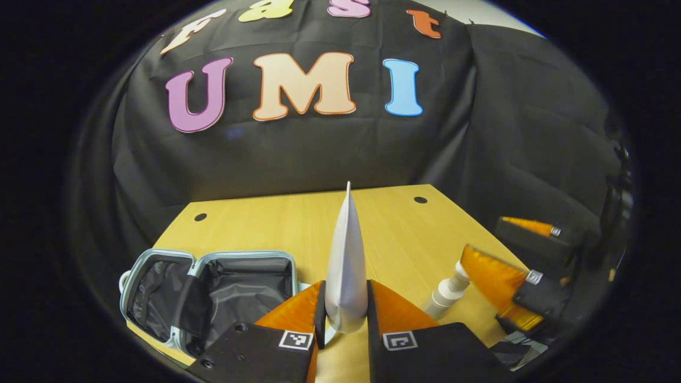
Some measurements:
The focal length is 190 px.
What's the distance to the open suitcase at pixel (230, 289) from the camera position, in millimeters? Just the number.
303

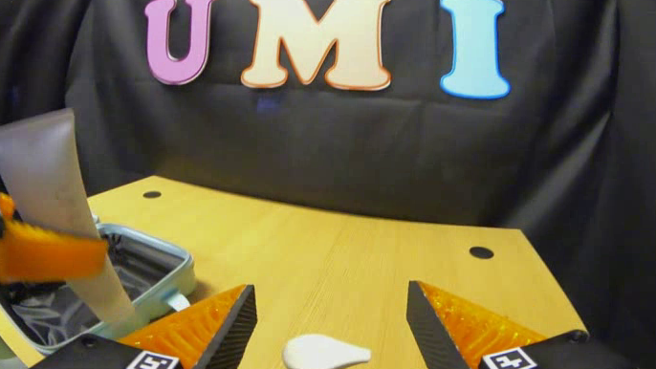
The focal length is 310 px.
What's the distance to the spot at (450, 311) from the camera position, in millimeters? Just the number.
120

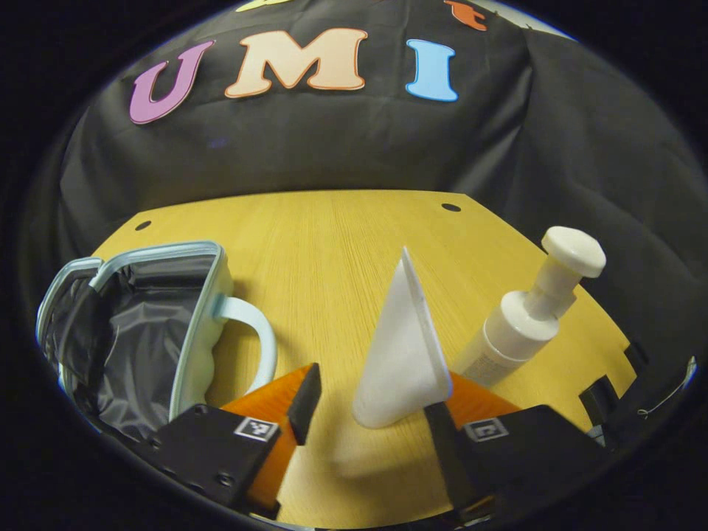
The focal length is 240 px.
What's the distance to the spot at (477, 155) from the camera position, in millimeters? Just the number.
638

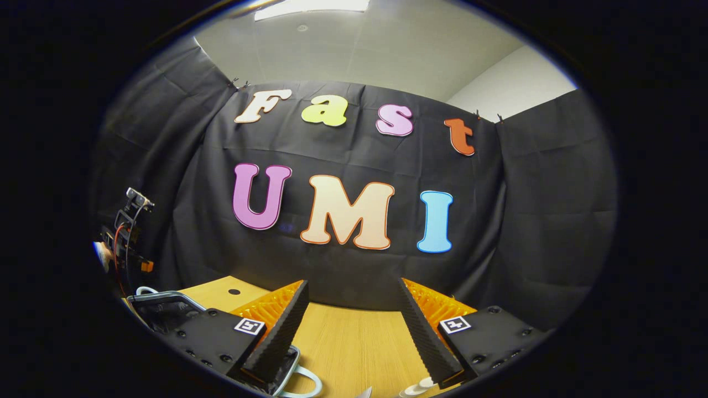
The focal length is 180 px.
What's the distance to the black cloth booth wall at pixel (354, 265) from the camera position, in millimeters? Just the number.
688

